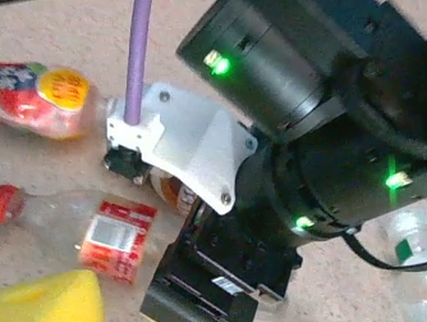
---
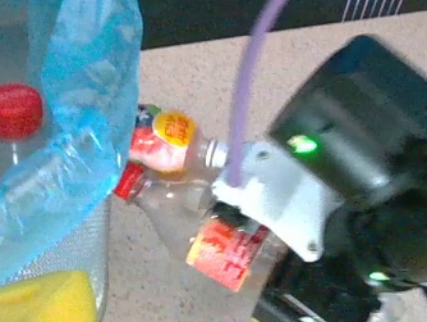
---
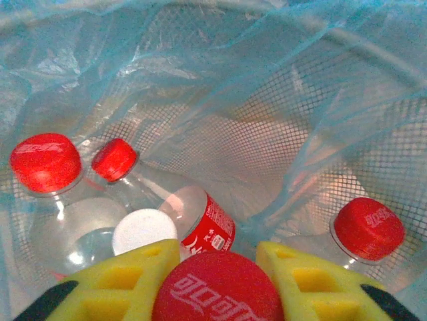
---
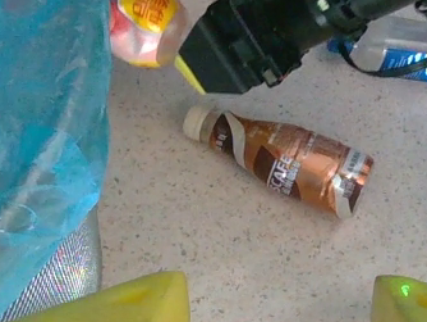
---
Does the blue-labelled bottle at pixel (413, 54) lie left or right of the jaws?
right
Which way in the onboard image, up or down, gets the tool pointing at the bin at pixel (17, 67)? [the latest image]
up
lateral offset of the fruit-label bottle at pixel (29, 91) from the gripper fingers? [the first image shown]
left by 8.4 in
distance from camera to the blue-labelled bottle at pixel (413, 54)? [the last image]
roughly 19.6 in
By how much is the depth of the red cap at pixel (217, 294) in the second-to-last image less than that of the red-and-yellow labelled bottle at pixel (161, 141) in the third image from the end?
17.1 in
